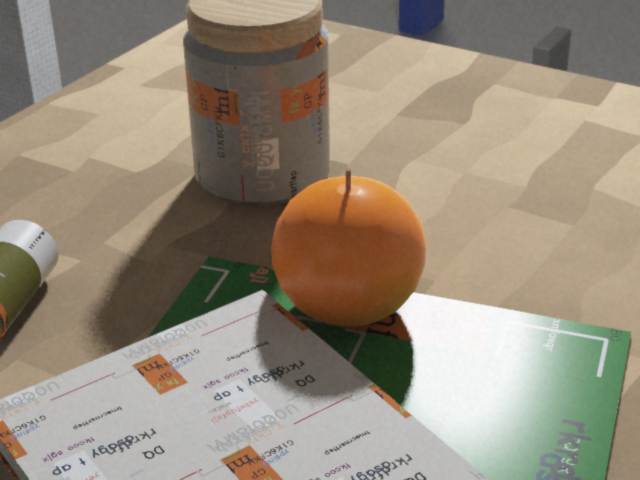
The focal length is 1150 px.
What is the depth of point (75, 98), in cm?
76.2
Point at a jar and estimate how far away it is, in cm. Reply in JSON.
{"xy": [258, 97], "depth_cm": 59.9}
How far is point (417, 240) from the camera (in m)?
0.52
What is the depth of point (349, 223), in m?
0.50
